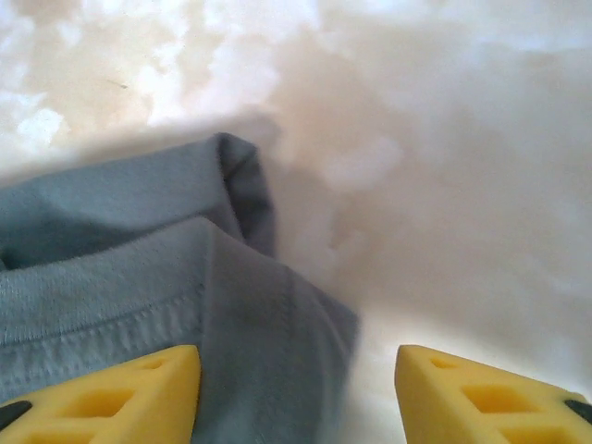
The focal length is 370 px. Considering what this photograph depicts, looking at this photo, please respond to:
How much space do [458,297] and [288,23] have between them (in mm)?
112

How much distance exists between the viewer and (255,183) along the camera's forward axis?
0.420ft

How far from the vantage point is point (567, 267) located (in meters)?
0.111

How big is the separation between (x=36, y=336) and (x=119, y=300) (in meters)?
0.022

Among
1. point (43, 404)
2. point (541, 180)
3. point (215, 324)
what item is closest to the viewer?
point (43, 404)

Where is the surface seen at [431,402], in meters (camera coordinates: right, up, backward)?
(0.027, -0.035, -0.072)

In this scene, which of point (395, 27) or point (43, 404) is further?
point (395, 27)

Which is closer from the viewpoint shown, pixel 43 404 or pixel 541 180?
pixel 43 404

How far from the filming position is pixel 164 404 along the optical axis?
0.070 meters

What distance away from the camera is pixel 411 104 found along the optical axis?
4.78 inches

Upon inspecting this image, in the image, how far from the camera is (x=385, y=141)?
123 mm

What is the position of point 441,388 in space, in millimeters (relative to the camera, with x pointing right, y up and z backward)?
(28, -31, -68)

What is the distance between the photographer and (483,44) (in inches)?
4.63

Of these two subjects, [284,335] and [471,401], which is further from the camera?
[284,335]

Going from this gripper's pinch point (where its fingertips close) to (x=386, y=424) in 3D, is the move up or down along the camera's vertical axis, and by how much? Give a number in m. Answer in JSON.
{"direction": "down", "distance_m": 0.030}

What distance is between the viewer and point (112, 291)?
98mm

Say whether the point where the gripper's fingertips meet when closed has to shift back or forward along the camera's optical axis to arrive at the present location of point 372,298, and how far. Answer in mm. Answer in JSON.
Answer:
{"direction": "forward", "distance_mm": 29}

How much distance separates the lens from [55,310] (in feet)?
0.313

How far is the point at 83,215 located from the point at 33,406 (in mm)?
69

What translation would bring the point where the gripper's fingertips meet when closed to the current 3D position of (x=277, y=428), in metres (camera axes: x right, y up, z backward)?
(-0.005, -0.016, 0.002)

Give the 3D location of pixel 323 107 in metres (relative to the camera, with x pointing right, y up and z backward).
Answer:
(0.009, 0.041, -0.127)

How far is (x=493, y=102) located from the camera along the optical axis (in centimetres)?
11.6

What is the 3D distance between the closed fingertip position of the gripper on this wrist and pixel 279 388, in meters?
0.008

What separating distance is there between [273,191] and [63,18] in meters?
0.117

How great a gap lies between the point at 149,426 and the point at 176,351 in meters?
0.022

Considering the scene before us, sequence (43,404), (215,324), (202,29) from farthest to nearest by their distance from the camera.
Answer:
(202,29)
(215,324)
(43,404)
